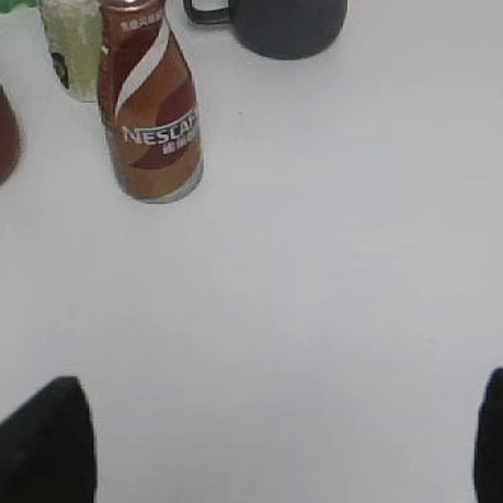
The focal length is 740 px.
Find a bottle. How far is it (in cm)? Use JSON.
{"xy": [148, 97], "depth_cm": 39.8}
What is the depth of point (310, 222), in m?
0.449
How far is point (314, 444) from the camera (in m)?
0.362
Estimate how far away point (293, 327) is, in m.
0.403
